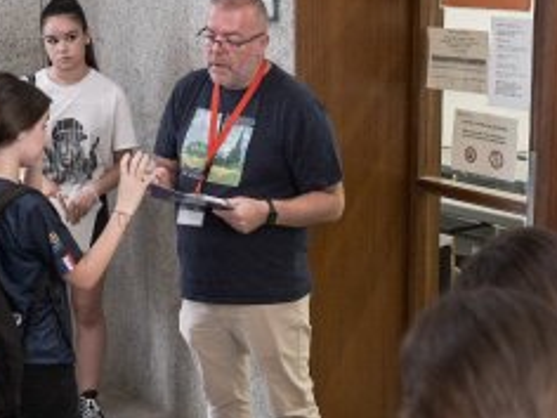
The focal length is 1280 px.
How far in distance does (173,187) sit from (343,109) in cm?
67

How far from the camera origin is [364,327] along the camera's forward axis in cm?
466

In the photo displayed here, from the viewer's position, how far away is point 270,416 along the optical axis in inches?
186

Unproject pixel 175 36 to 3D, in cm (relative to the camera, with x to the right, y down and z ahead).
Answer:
(-40, -66, 496)

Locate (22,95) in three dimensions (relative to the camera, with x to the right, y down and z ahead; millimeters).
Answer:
(-686, -303, 3416)

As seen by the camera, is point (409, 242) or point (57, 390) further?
point (409, 242)

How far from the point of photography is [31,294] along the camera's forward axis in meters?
3.43

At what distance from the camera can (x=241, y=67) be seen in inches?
158

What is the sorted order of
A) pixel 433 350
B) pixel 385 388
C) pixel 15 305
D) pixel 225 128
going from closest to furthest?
1. pixel 433 350
2. pixel 15 305
3. pixel 225 128
4. pixel 385 388

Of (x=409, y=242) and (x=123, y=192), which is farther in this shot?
(x=409, y=242)

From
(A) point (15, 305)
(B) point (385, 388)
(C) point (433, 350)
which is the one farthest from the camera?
(B) point (385, 388)

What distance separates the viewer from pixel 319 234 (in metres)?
4.45

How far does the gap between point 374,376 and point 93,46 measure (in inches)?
72.3

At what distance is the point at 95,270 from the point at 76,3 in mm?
1852

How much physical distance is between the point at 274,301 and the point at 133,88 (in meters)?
1.54

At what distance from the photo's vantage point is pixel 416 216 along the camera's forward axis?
463 cm

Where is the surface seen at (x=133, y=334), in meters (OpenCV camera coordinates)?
(-0.63, 0.54, 5.50)

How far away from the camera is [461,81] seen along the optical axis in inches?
173

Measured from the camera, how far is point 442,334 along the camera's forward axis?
4.71 ft

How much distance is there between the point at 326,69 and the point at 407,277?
86 cm

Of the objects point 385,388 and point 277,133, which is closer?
point 277,133

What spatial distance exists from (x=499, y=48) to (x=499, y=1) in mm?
205

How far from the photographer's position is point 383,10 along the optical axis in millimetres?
4458
